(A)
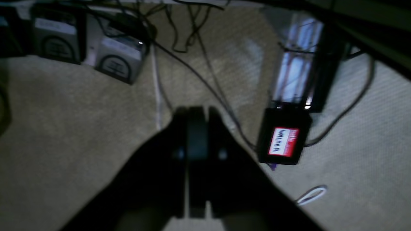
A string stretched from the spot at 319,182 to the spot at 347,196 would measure 8.7 cm.
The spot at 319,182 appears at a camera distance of 62.6 cm.
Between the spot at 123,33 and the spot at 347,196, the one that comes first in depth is the spot at 123,33.
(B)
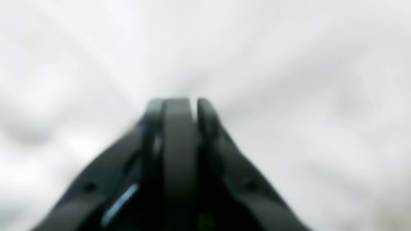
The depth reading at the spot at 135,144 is 10.0 cm.
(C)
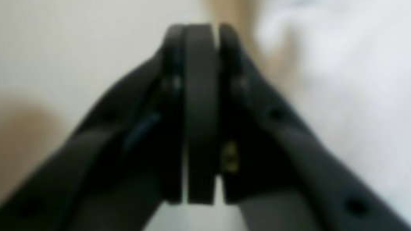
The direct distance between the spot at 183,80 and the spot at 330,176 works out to 4.3 cm.
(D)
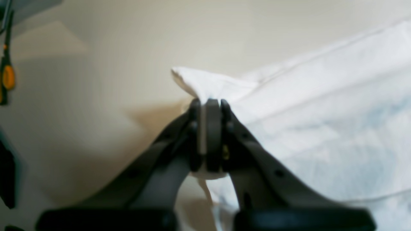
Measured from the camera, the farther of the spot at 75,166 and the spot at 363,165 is the spot at 75,166.
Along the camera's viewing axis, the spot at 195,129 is 9.7 cm out.
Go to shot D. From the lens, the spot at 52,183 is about 30.4 cm away.
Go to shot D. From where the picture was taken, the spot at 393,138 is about 13.6 cm away.
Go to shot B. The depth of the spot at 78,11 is 15.8 cm.
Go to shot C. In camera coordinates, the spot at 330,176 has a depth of 7.2 cm.
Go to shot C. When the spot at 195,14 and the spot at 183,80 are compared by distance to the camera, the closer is the spot at 183,80.
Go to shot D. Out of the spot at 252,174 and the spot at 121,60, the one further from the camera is the spot at 121,60.
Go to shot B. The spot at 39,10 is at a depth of 15.0 cm.
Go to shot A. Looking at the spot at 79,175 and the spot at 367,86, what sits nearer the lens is the spot at 367,86.
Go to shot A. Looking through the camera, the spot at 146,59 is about 53.5 cm away.
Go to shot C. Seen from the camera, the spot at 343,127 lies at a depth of 18.1 cm.
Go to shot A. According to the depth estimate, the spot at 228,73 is 53.6 cm from the camera.
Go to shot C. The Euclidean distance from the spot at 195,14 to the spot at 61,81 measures 6.9 cm.
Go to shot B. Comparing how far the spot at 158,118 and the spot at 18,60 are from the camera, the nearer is the spot at 158,118.
